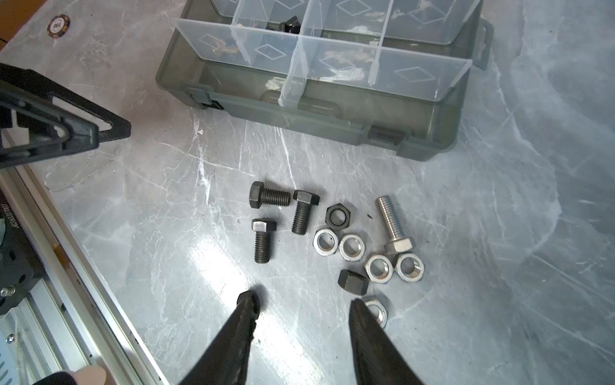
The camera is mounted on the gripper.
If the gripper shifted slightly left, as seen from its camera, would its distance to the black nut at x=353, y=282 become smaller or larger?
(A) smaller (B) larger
(B) larger
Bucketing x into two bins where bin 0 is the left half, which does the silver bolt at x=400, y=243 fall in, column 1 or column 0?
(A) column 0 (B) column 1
(B) column 1
